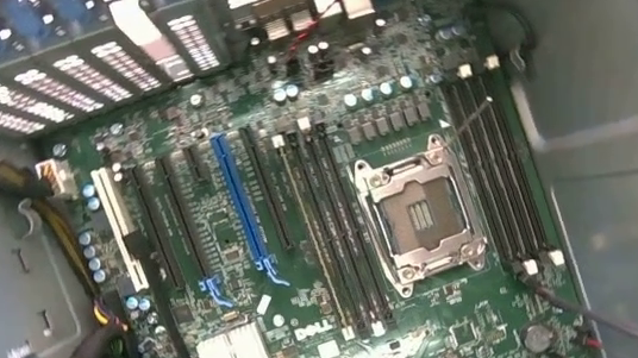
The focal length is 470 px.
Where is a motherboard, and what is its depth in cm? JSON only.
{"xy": [332, 196], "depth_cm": 33.1}
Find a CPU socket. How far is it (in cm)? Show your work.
Location: (419, 212)
Endpoints: (401, 161), (440, 272)
Apparent size = √((440 − 401)² + (272 − 161)²) = 118 px
Real size ≈ 8.4 cm
Distance = focal length × real size / apparent size = 470 × 8.4 / 118 = 33.5 cm
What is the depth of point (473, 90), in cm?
33.2
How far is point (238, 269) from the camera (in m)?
0.33
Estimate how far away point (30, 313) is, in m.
0.26
